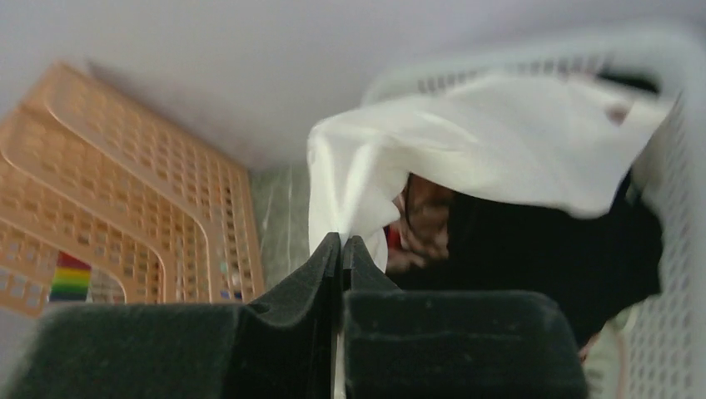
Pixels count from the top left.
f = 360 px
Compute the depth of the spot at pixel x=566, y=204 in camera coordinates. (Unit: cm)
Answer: 21.8 cm
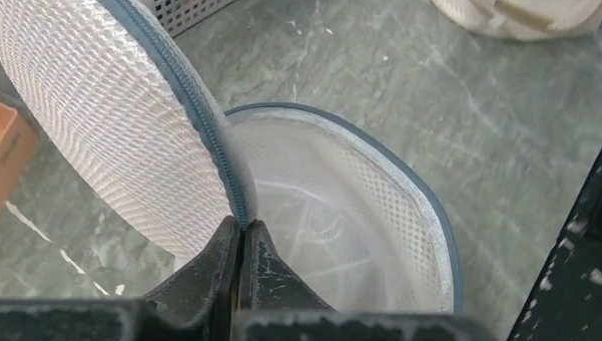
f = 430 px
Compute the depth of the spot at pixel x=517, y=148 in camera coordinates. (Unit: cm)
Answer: 40.7 cm
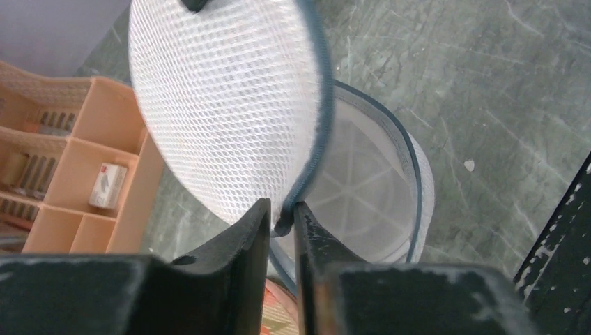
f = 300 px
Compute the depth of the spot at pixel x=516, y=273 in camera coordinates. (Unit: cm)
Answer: 24.4 cm
